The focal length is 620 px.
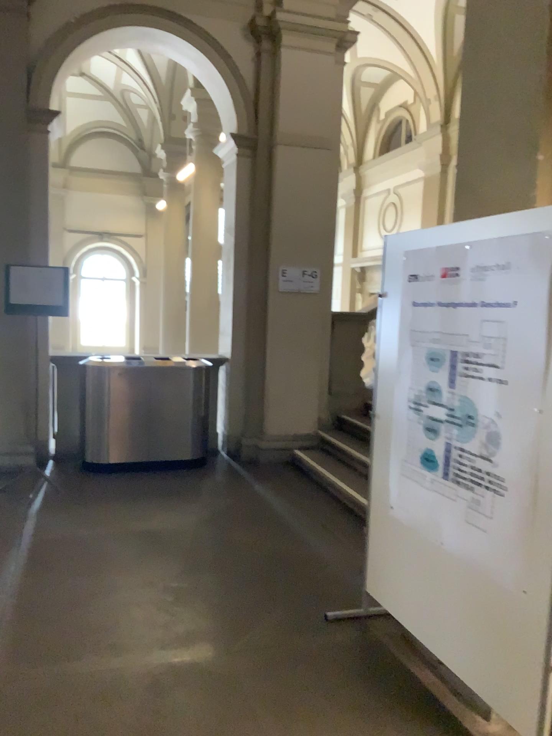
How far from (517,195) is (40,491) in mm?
4027

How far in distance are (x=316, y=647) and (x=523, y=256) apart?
1.95 meters

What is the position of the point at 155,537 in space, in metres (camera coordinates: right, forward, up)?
(-0.80, 4.06, -1.13)

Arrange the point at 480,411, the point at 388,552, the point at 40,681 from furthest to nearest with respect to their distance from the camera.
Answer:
the point at 388,552 → the point at 40,681 → the point at 480,411

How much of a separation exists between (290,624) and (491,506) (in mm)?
1317

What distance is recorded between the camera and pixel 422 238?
8.79 ft

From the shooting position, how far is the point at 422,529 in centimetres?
269

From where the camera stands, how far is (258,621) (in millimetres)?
3061

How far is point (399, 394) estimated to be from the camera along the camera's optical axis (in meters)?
2.90

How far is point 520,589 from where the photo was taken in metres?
2.11

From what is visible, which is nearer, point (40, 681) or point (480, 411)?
point (480, 411)

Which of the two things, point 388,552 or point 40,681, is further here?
point 388,552

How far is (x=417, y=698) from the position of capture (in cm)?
251

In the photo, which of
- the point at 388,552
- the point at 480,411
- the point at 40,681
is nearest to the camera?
the point at 480,411

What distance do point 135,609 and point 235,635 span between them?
1.86 feet

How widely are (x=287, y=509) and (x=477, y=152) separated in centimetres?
300

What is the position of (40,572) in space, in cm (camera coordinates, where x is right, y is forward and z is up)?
(-135, 351, -117)

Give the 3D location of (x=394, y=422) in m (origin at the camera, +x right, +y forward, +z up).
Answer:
(0.56, 2.96, -0.27)

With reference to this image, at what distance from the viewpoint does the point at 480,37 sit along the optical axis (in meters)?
2.62

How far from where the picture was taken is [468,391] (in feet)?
7.81

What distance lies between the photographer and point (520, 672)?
6.91 ft

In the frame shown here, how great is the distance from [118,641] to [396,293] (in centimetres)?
206
